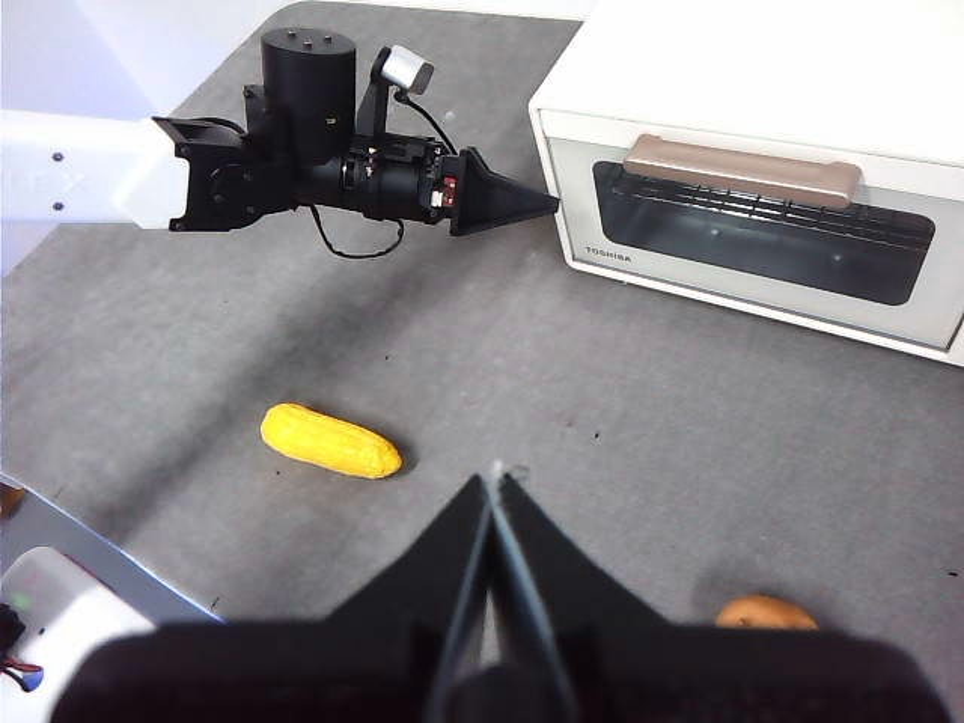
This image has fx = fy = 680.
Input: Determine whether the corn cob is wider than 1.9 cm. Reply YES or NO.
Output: YES
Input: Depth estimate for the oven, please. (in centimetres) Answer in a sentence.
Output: From the lens, the oven is about 42.9 cm away.
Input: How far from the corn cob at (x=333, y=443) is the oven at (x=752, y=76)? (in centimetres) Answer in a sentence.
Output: A string stretched from the oven to the corn cob would measure 40.2 cm.
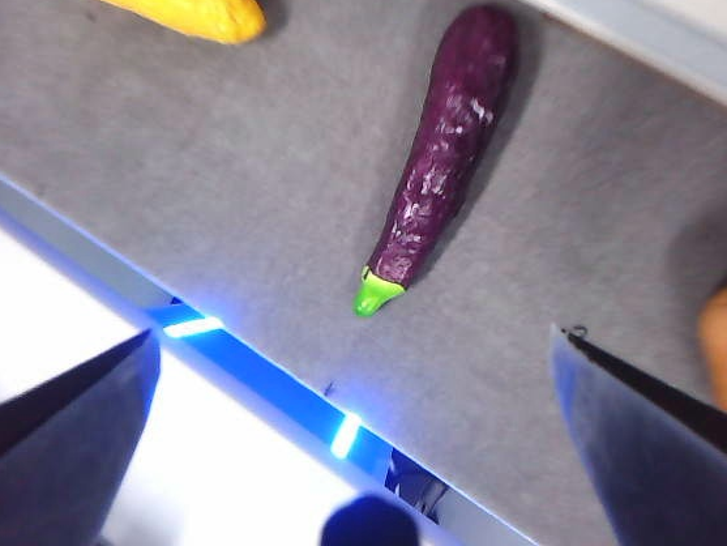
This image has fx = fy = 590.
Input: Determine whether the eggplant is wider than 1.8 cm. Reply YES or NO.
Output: YES
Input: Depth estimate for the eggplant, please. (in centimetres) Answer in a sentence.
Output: From the lens, the eggplant is about 28.3 cm away.
